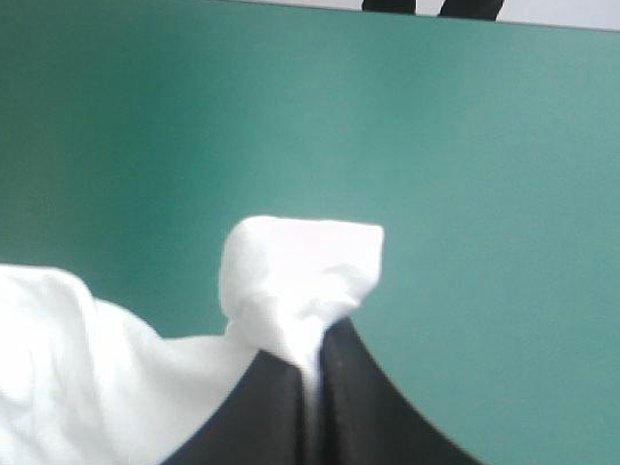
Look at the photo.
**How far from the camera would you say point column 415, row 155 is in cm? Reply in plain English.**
Measured from the camera, point column 415, row 155 is 53.0cm away.

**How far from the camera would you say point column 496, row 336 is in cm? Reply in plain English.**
Measured from the camera, point column 496, row 336 is 45.8cm away.

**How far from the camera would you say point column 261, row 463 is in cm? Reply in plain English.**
Measured from the camera, point column 261, row 463 is 6.9cm away.

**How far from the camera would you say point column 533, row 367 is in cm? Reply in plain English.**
Measured from the camera, point column 533, row 367 is 44.8cm away.

